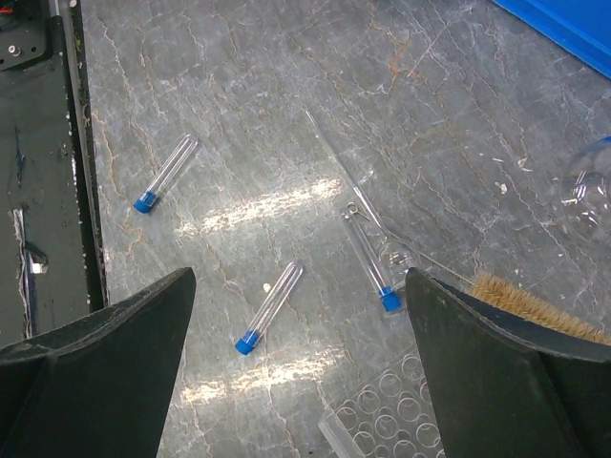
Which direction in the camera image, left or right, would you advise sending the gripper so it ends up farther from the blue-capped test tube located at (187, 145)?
right
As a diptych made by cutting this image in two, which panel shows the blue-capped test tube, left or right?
left
